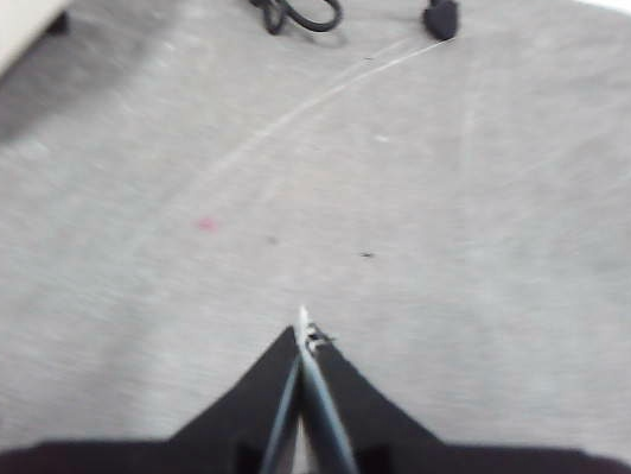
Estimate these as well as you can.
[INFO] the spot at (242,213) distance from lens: 296 millimetres
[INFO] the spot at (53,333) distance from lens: 222 millimetres
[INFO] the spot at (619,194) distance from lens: 377 millimetres
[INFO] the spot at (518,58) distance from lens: 519 millimetres
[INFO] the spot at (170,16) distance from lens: 456 millimetres
